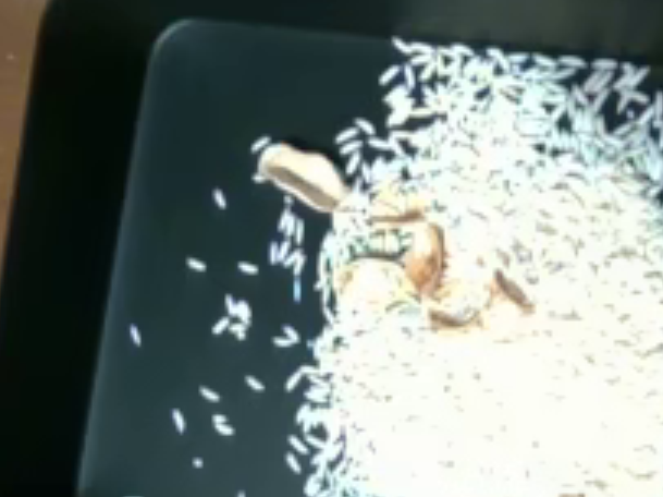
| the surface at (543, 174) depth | 10.8 inches |
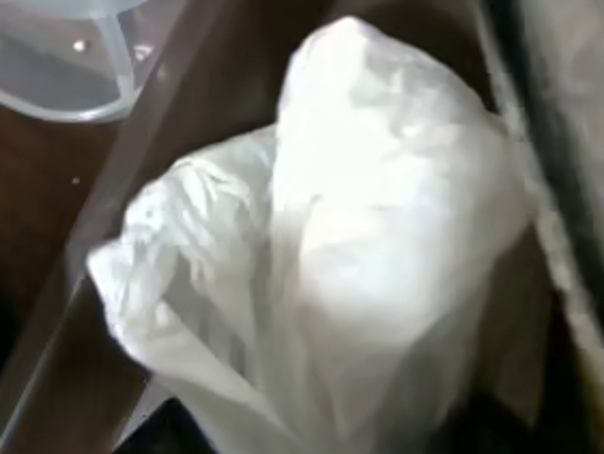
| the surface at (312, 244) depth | 3.0 inches |
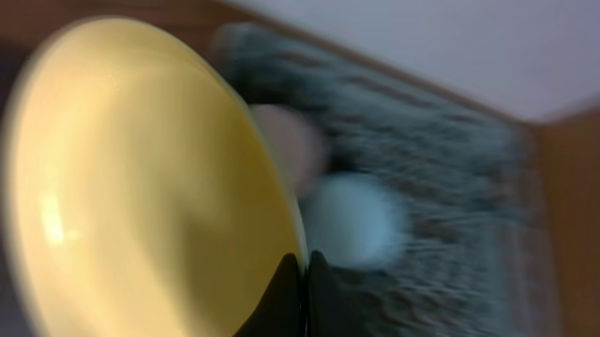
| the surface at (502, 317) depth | 19.5 inches |
